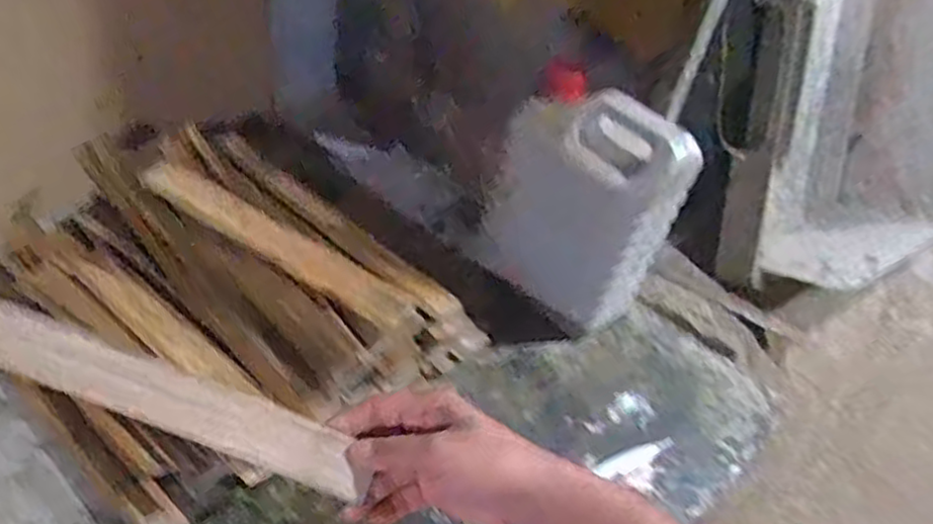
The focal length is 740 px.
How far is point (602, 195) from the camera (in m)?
0.730
